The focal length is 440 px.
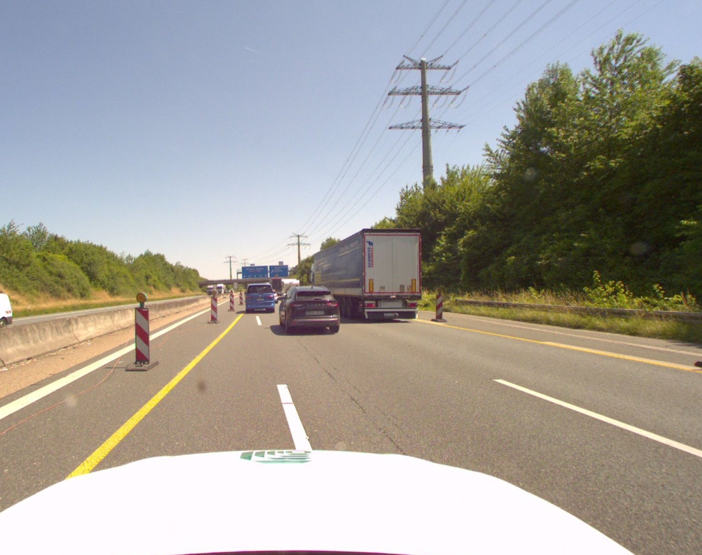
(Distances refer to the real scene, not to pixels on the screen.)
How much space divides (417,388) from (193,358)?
4930 mm

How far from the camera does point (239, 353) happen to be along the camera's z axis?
32.5 ft

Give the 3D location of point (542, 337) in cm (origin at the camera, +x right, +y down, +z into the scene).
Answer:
(518, 170, 1362)

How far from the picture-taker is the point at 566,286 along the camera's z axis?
24.4 metres

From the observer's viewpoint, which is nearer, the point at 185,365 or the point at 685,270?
the point at 185,365

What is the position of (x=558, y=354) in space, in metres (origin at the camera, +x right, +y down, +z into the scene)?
(4.27, 1.64, 10.39)

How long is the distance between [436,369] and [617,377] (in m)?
2.72

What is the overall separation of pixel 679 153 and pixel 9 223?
63.5m

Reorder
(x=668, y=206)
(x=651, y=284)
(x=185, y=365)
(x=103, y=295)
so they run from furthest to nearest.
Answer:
1. (x=103, y=295)
2. (x=668, y=206)
3. (x=651, y=284)
4. (x=185, y=365)

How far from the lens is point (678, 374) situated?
849 cm

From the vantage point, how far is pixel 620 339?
1361 centimetres

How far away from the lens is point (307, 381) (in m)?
7.07

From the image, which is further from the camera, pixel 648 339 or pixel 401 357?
pixel 648 339

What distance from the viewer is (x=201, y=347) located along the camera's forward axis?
1090 cm

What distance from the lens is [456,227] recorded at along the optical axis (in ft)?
129

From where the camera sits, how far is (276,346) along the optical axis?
11.3 m

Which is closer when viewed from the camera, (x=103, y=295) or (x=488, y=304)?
(x=488, y=304)

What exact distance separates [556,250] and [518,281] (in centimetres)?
264

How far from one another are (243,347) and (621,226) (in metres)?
19.1

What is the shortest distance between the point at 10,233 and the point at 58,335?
53302 millimetres

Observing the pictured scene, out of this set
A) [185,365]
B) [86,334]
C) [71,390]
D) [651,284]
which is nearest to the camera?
[71,390]

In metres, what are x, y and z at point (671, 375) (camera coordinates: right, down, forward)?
(5.05, 1.58, 8.22)

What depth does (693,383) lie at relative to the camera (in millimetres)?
7626
